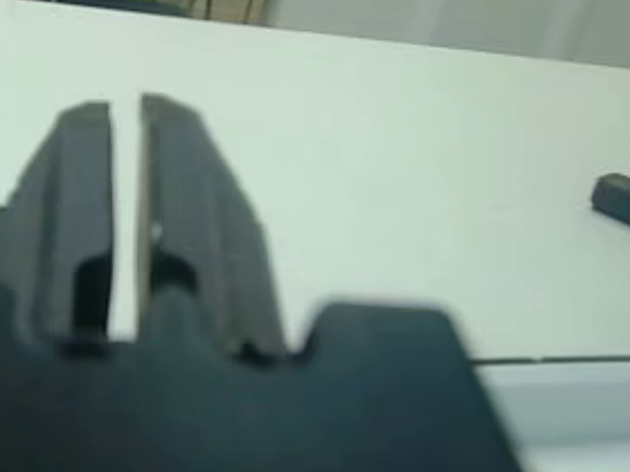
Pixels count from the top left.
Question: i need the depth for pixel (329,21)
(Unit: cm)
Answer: 268.3 cm, roughly.

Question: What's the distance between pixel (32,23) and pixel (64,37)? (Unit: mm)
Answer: approx 46 mm

